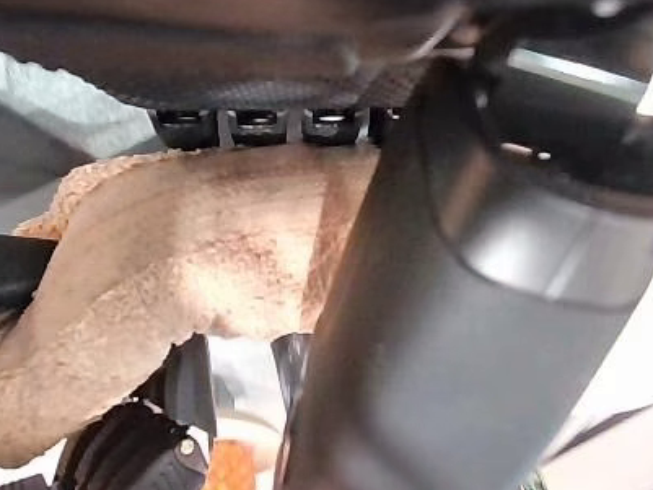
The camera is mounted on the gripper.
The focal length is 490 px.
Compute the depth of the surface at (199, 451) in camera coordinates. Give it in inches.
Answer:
about 6.7 in
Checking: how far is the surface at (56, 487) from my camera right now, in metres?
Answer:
about 0.158 m
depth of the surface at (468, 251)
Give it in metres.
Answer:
about 0.065 m
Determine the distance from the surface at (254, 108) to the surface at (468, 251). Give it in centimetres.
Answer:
about 4.4 cm
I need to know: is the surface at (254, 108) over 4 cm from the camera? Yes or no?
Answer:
yes
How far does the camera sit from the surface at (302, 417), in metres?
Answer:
about 0.095 m
